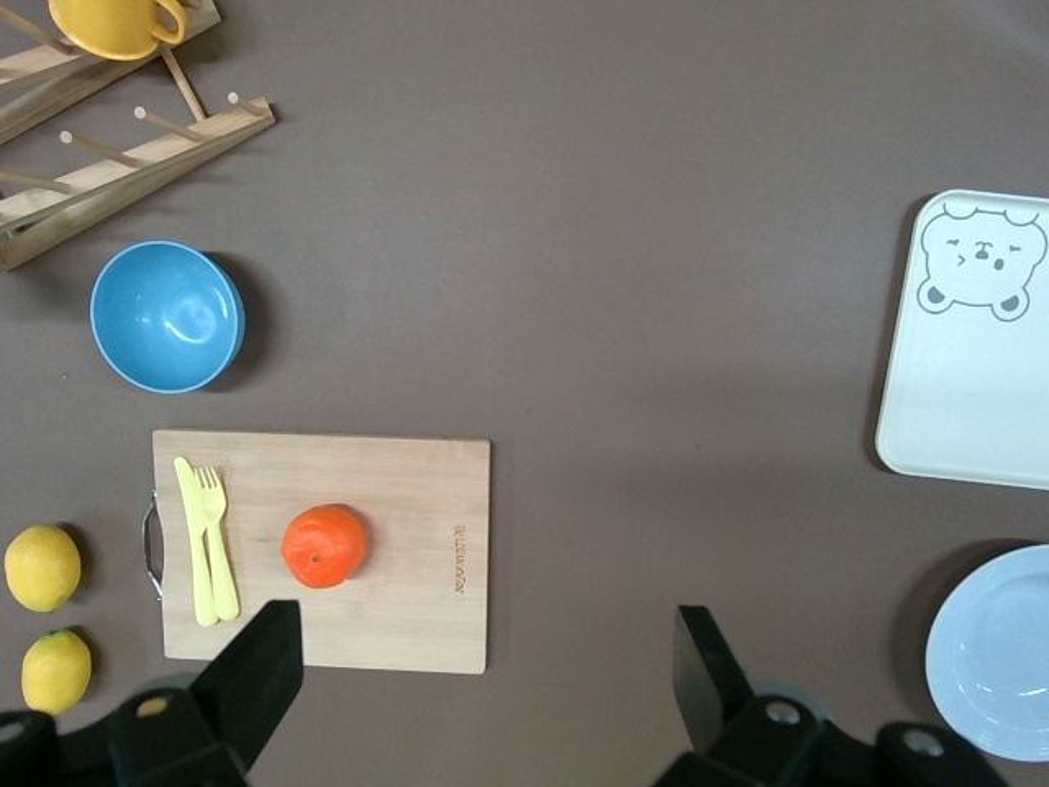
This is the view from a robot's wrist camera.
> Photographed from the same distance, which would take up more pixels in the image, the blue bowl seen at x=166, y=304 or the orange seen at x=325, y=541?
the blue bowl
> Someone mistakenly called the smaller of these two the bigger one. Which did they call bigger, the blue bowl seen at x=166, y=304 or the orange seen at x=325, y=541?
the orange
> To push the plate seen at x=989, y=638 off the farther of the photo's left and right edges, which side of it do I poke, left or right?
right
